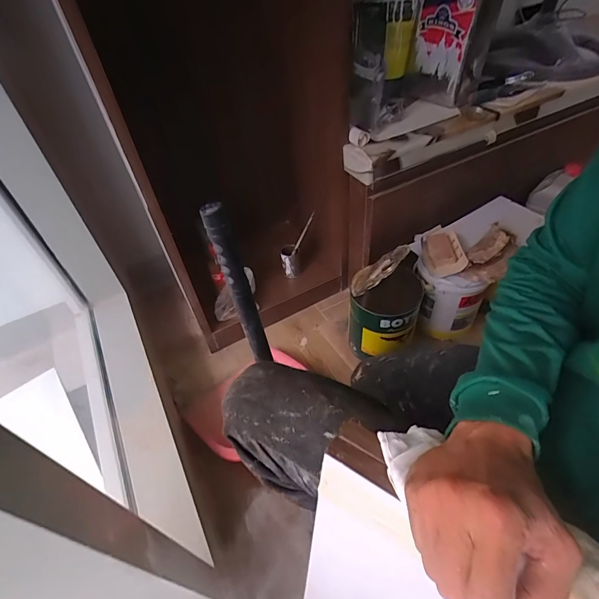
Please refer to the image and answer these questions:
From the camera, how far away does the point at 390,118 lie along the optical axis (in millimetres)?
866

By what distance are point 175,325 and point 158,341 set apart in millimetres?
93

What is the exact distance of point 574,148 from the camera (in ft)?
3.609

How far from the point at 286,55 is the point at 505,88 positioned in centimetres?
54.9

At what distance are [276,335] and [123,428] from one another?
435 mm

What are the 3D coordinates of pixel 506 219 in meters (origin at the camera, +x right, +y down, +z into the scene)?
(0.562, -0.218, 1.014)

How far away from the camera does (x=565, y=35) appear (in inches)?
40.72

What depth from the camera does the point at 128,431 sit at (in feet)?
2.391

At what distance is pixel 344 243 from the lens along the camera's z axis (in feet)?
3.513

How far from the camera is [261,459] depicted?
1.486 feet

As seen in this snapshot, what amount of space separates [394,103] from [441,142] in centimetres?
13.9

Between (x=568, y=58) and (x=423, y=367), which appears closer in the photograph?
(x=423, y=367)

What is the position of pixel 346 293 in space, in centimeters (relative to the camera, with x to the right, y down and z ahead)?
(14.1, -1.9, 112.1)

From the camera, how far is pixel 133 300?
1141 millimetres

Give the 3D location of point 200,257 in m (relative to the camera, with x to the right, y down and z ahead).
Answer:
(-0.246, -0.105, 0.927)

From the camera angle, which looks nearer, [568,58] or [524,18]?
[568,58]

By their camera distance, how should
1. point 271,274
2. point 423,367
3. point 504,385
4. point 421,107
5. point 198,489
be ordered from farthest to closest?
1. point 271,274
2. point 421,107
3. point 198,489
4. point 423,367
5. point 504,385

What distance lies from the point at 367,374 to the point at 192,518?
438 millimetres

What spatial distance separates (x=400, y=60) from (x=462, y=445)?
0.987m

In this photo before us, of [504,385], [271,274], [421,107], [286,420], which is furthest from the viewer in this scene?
[271,274]

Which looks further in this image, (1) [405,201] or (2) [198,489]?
(1) [405,201]

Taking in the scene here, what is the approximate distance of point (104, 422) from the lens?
2.601 feet

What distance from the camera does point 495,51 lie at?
0.998 meters
